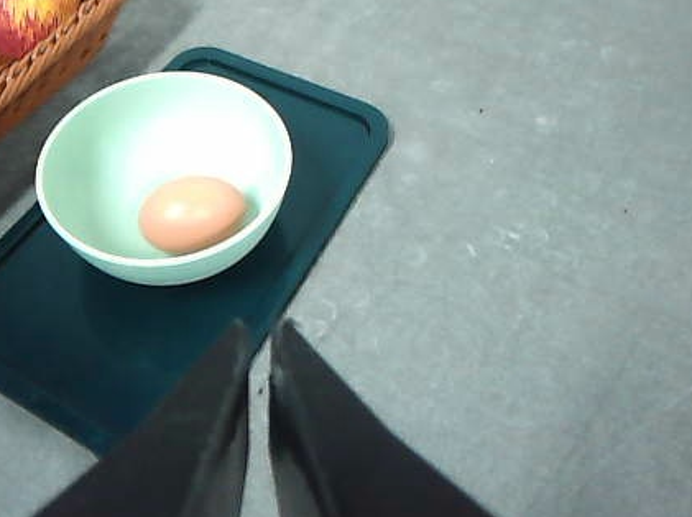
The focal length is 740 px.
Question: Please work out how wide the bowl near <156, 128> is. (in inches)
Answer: 5.2 inches

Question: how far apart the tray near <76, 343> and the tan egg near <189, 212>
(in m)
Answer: 0.091 metres

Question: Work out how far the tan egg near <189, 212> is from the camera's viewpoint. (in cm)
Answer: 39.3 centimetres

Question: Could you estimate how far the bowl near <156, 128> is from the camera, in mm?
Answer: 442 millimetres

